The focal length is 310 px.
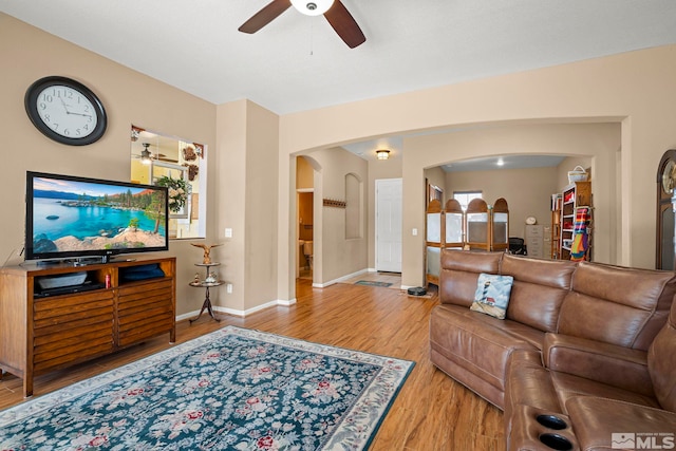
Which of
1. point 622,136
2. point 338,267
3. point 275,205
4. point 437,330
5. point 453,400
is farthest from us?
point 338,267

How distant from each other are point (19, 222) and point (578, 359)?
426cm

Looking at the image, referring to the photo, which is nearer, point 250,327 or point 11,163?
point 11,163

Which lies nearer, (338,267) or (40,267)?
(40,267)

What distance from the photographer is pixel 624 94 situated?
124 inches

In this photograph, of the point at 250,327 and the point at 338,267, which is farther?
the point at 338,267

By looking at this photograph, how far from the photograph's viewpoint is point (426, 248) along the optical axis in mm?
6133

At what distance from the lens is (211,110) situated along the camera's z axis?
4551 mm

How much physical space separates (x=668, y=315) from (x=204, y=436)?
2.69 m

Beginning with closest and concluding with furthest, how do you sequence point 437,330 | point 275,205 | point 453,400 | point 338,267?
point 453,400 → point 437,330 → point 275,205 → point 338,267

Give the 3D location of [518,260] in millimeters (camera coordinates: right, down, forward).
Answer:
(1560, 302, 2721)

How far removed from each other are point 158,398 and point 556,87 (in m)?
4.69

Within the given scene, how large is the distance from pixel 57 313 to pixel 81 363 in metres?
0.71

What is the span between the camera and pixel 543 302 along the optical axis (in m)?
2.40

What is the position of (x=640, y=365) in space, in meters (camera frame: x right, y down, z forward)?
(1.54, 0.72, 1.60)

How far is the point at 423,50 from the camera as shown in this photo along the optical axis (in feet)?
10.3

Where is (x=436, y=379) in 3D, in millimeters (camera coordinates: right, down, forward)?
(808, 1262, 2570)

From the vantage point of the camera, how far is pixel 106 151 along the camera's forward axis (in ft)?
10.9

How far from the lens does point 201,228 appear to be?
4.43m

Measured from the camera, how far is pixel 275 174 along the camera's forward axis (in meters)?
4.97

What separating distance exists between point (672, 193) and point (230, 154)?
4773mm

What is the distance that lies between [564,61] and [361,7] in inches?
92.5

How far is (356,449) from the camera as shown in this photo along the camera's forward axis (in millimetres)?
1747
